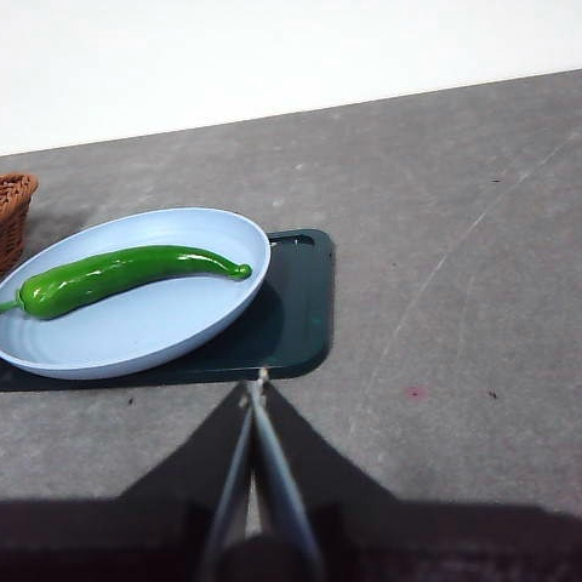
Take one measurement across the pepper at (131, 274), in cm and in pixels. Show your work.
Real size ≈ 14.6 cm
Edge pixels: (14, 298), (221, 256)
Apparent size = sqrt((221 - 14)^2 + (298 - 256)^2) = 211 px
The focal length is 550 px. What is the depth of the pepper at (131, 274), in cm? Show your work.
Depth = focal length * real size / apparent size = 550 * 14.6 / 211 = 38.1 cm
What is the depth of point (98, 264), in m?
0.39
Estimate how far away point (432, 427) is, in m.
0.26
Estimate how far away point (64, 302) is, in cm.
38.3
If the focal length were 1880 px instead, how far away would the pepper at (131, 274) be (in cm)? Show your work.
Depth = focal length * real size / apparent size = 1880 * 14.6 / 211 = 130.1 cm
